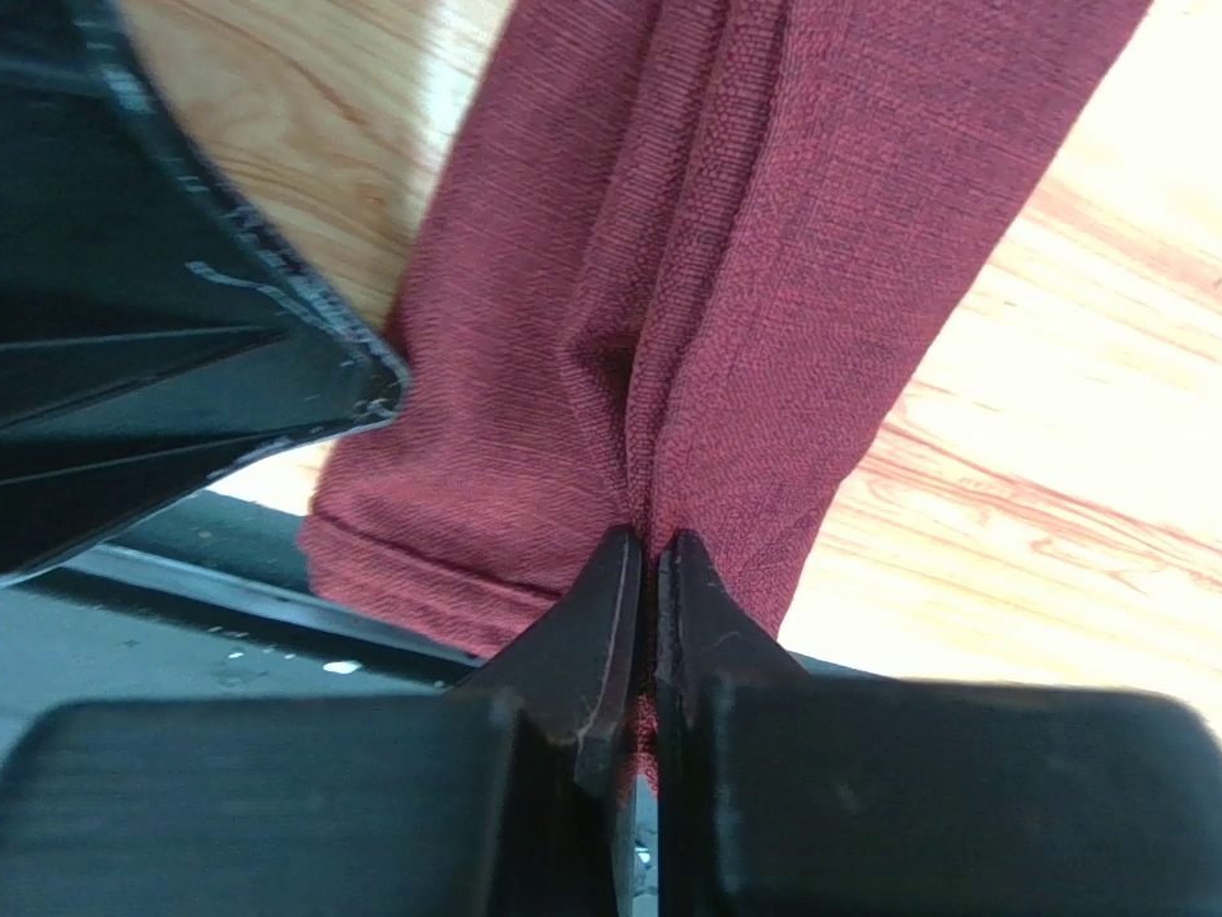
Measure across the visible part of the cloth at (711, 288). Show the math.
True size ≈ 9.7 cm
Opposite edges: (444, 174), (910, 373)
Size in the image = √((910 − 444)² + (373 − 174)²) = 507 px
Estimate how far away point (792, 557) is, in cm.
18.0
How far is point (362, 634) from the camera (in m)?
0.205
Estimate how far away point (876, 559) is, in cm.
20.5
